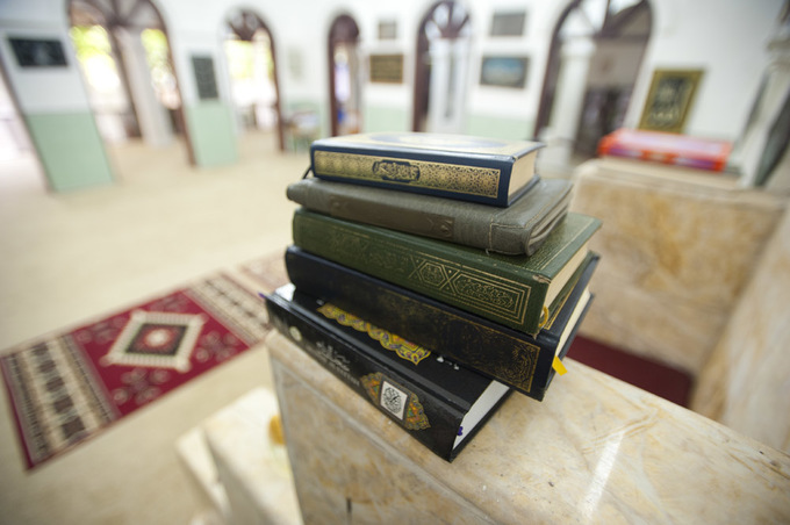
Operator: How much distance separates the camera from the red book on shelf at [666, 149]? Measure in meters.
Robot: 0.76
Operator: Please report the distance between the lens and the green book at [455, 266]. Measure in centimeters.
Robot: 30
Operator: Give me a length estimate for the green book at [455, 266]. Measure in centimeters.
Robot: 21
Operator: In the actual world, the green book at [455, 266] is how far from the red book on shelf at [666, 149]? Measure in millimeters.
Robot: 681
